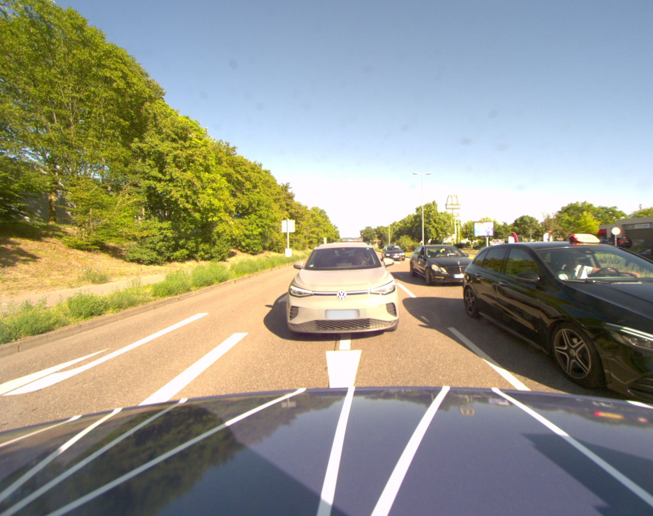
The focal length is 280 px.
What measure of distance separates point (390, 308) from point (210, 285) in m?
8.83

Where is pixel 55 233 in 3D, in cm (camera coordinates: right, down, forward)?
(-1327, -124, 1515)

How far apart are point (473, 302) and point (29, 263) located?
15152 millimetres

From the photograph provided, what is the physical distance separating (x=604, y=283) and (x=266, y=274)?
16.0 meters

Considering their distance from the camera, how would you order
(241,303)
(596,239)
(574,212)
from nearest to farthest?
(241,303)
(596,239)
(574,212)

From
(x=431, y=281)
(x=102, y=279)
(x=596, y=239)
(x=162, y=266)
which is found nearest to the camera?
(x=431, y=281)

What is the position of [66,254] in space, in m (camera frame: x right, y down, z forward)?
(-11.22, -0.17, 13.36)

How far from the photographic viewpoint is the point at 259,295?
407 inches

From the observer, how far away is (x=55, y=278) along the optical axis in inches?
443

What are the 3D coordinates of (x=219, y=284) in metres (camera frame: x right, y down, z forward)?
(-4.29, 1.05, 12.01)

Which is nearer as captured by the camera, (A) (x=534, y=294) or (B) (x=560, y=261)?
(A) (x=534, y=294)

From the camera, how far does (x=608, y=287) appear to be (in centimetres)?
383

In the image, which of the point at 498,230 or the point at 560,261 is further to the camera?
the point at 498,230

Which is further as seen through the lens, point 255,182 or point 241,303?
point 255,182

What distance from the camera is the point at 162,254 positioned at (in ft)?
56.6

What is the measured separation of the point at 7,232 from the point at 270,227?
825 inches

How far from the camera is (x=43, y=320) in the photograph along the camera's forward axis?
6.36 meters

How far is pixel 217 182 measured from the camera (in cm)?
1756

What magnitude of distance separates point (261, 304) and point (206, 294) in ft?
10.7

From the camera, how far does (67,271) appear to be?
478 inches

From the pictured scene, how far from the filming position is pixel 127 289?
1101cm

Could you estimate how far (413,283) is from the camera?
1136 centimetres

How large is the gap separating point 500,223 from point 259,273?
62499 millimetres
